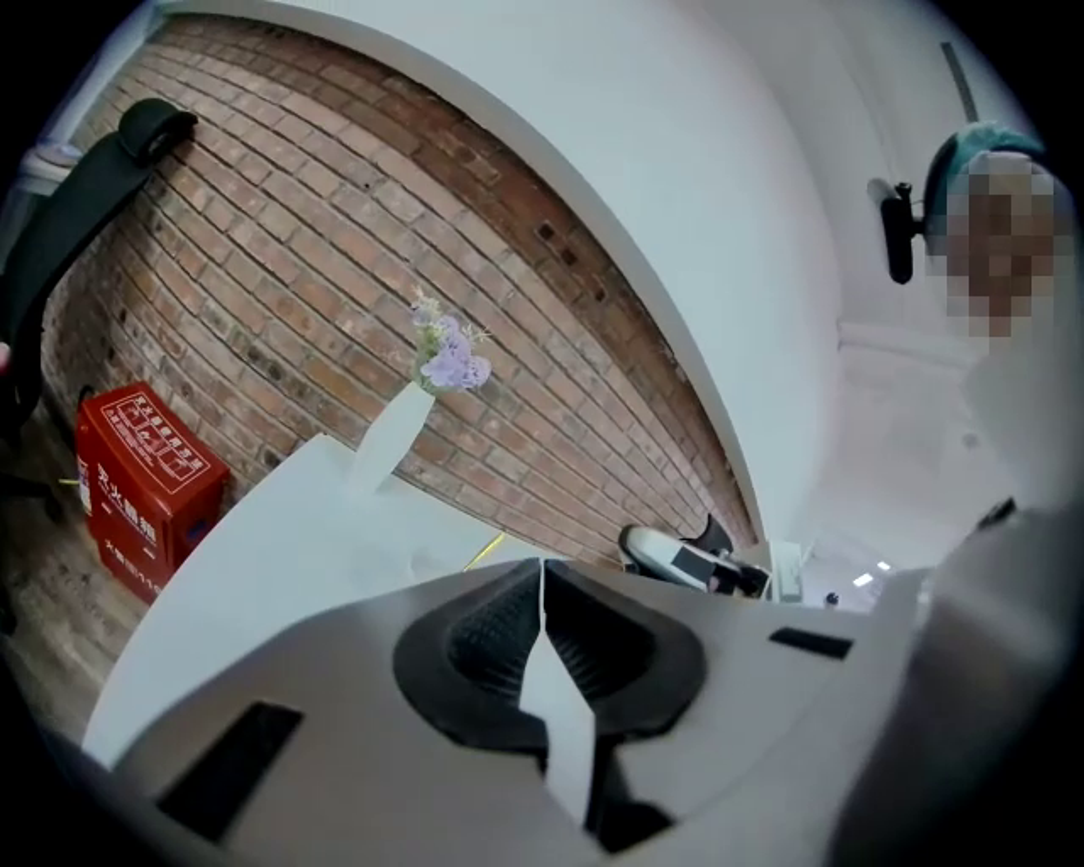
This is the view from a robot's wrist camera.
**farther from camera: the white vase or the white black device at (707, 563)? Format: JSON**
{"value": "white vase"}

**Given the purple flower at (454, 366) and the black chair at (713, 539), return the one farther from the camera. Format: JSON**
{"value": "black chair"}

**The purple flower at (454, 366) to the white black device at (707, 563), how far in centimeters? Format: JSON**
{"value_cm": 37.3}

